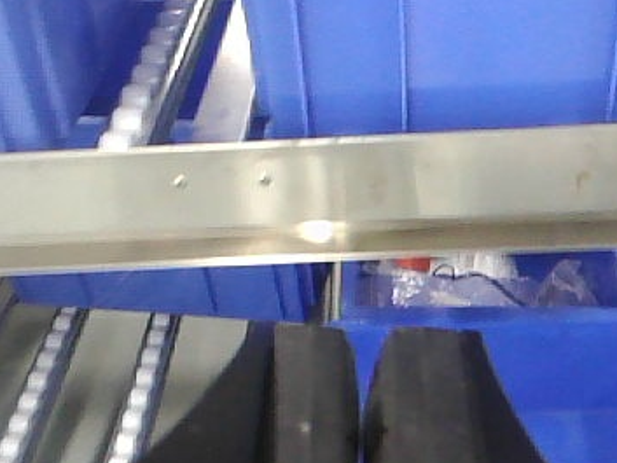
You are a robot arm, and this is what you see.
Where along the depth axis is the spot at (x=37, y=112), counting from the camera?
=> 0.599 m.
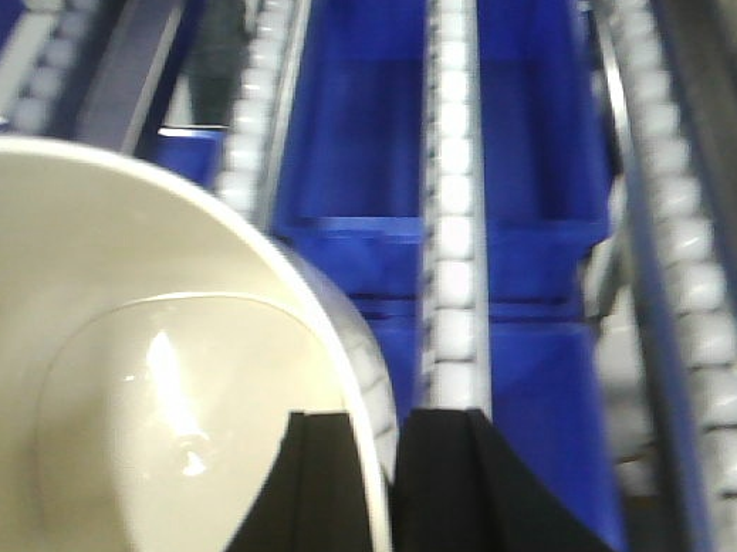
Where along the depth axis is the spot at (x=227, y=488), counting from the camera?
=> 0.186 m.
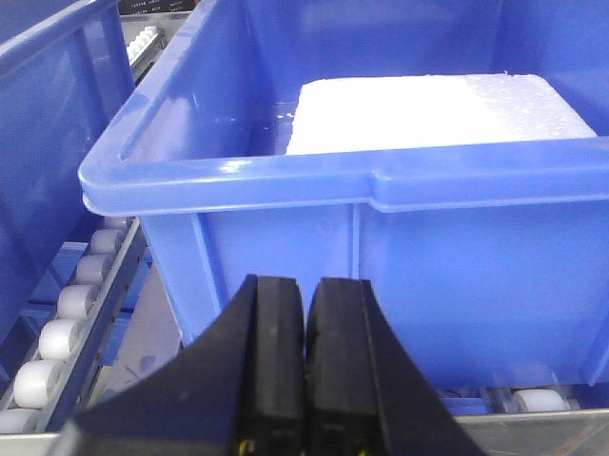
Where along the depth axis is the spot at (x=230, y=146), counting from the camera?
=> 0.443 m.
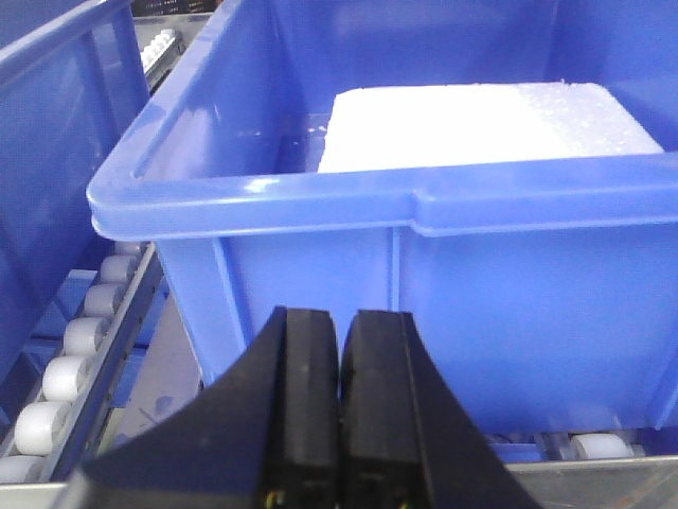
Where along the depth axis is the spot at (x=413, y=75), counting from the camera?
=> 0.609 m.
